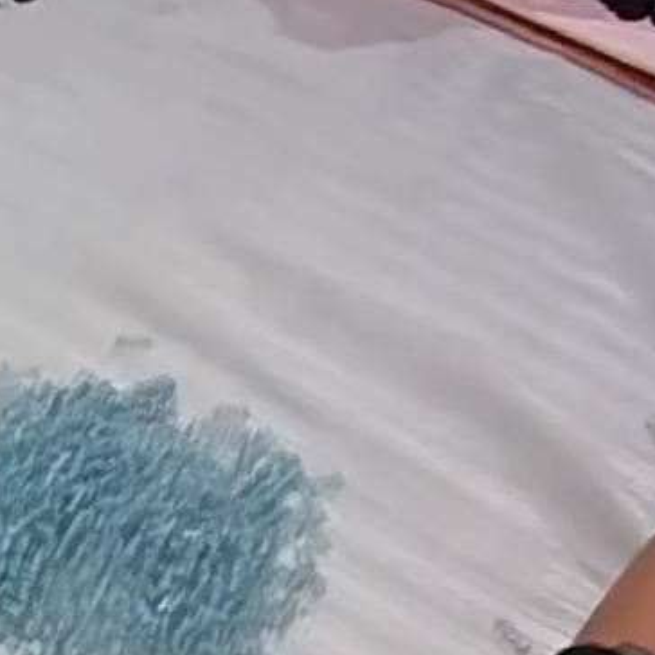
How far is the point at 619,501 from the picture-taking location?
1.774 ft

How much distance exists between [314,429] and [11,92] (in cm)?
30.6

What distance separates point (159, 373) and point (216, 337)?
37 millimetres

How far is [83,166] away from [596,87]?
34.4 centimetres

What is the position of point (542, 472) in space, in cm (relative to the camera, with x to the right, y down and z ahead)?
(9.6, 6.4, 54.1)

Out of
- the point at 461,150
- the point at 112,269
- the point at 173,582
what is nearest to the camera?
the point at 173,582

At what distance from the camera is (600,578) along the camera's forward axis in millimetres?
501

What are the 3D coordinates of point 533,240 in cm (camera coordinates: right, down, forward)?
(11.4, -4.9, 65.5)

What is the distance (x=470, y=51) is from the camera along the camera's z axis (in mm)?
790

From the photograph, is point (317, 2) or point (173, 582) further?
point (317, 2)

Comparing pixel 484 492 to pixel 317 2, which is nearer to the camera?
pixel 484 492

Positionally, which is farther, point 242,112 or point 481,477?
point 242,112

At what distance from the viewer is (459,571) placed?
50.3 cm

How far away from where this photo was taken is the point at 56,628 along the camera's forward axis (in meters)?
0.451

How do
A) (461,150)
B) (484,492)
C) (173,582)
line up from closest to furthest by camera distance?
(173,582) < (484,492) < (461,150)

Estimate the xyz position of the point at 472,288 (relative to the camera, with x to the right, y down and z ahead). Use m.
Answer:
(0.076, -0.021, 0.623)

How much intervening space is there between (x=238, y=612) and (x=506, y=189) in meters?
0.322

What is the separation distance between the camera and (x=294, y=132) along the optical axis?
70.0 cm

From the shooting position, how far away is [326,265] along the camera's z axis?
2.016ft

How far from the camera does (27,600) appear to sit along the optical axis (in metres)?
0.455

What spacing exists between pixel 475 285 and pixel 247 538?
0.208 meters

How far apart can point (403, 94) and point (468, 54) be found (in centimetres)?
7.6

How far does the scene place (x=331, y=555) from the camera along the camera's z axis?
497 mm
